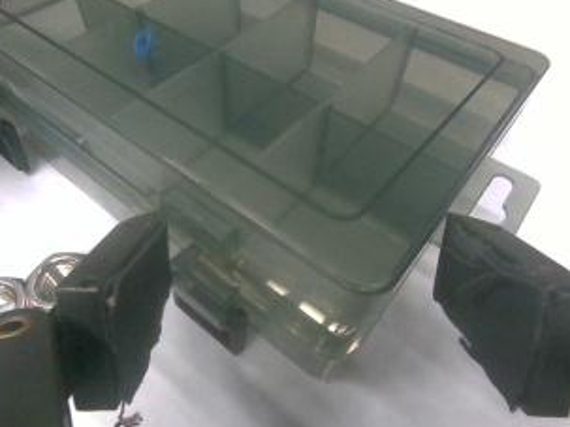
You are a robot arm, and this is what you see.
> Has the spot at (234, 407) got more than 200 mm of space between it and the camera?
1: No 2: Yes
1
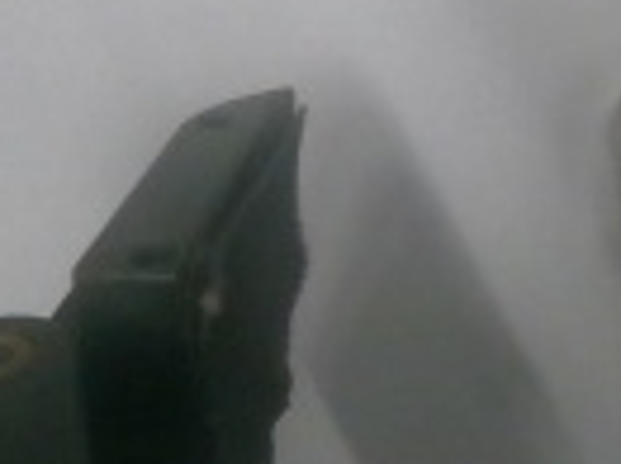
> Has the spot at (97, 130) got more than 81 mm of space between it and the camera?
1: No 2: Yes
2
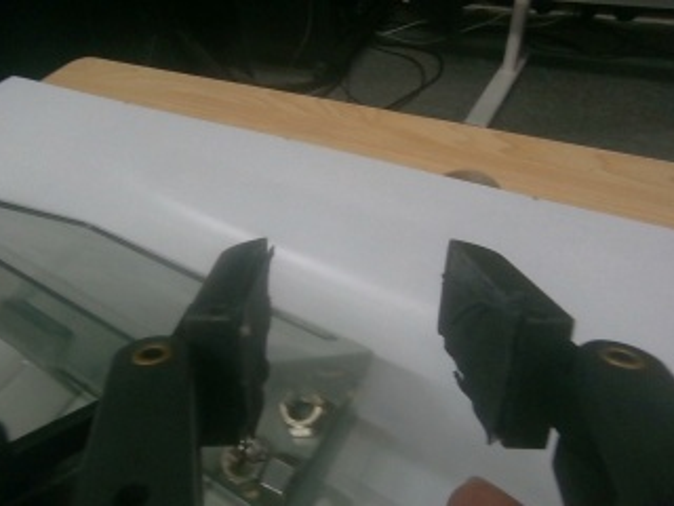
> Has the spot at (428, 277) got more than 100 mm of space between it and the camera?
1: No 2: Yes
2
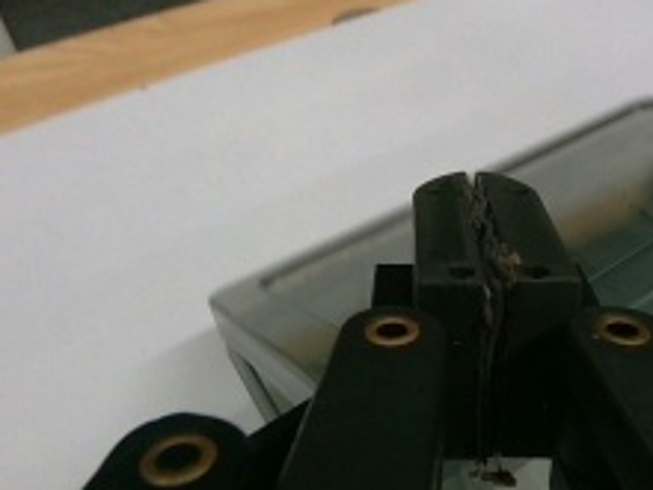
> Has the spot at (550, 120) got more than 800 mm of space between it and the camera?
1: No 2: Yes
1
